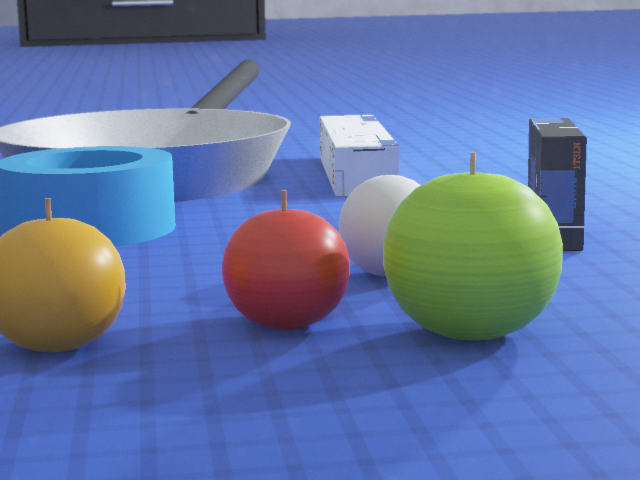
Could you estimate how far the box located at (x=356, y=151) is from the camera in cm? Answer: 90.3
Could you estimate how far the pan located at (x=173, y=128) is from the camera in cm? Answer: 108.9
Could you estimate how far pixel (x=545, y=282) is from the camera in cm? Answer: 53.8
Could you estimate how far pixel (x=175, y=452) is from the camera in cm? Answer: 44.2
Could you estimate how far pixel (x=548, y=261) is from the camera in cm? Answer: 53.7
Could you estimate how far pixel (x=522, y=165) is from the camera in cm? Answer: 103.1
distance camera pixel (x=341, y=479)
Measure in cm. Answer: 41.6
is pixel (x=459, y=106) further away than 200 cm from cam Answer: No.
